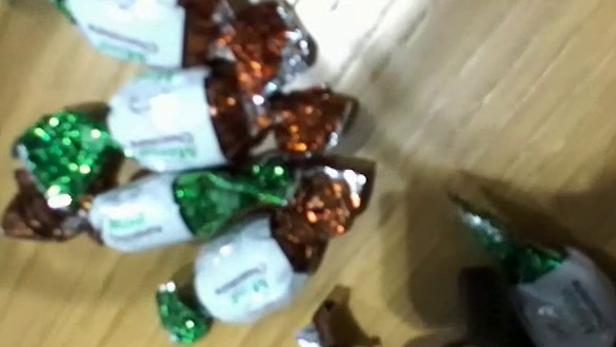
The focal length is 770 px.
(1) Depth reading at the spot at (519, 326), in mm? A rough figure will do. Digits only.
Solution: 165
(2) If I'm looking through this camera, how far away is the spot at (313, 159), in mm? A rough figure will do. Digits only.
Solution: 155
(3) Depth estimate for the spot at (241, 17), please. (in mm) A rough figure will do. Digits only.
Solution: 152
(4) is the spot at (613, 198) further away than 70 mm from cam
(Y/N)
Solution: Y
